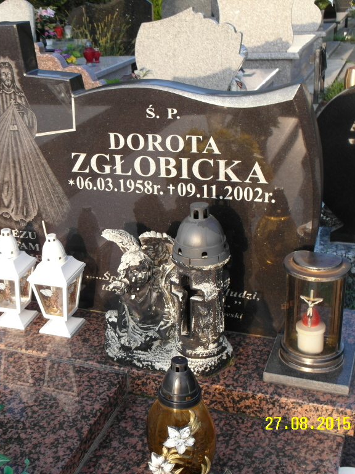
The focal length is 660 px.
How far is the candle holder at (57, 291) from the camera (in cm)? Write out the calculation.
Endpoints: (53, 233), (55, 335)
Actual span ≈ 22.4 cm
Span in pixels = sqrt((55 - 53)^2 + (335 - 233)^2) = 102 px
Depth = focal length * actual span / span in pixels = 660 * 22.4 / 102 = 144.9 cm
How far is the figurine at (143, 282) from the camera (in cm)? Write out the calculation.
Endpoints: (124, 229), (128, 350)
Actual span ≈ 24.2 cm
Span in pixels = sqrt((128 - 124)^2 + (350 - 229)^2) = 121 px
Depth = focal length * actual span / span in pixels = 660 * 24.2 / 121 = 132.0 cm
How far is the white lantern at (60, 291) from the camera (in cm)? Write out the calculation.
Endpoints: (53, 233), (53, 335)
Actual span ≈ 22.4 cm
Span in pixels = 335 - 233 = 102 px
Depth = focal length * actual span / span in pixels = 660 * 22.4 / 102 = 144.9 cm
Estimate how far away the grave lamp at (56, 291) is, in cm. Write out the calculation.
Endpoints: (54, 233), (54, 335)
Actual span ≈ 22.4 cm
Span in pixels = 335 - 233 = 102 px
Depth = focal length * actual span / span in pixels = 660 * 22.4 / 102 = 144.9 cm
